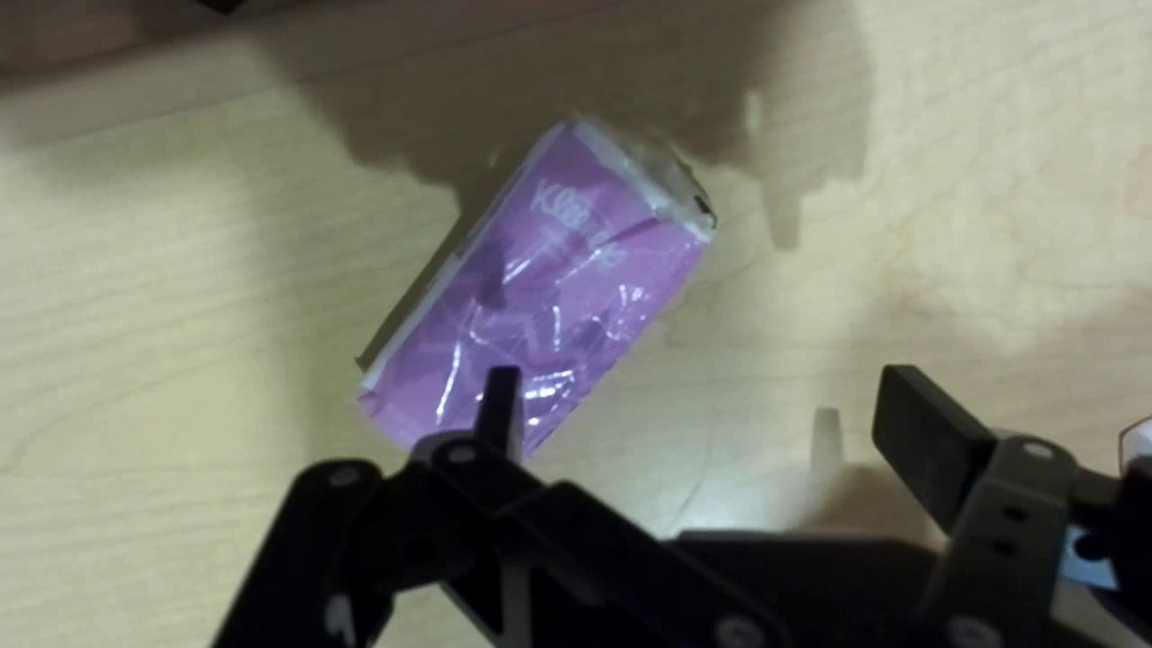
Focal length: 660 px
> Where along the depth axis is the purple packet, counting from the camera? Round it.
Roughly 0.19 meters.
> In the real world, how long is the purple packet? Round it.
Roughly 0.12 meters.
> I'd like to know the width of the purple packet. Round it.
Roughly 0.07 meters.
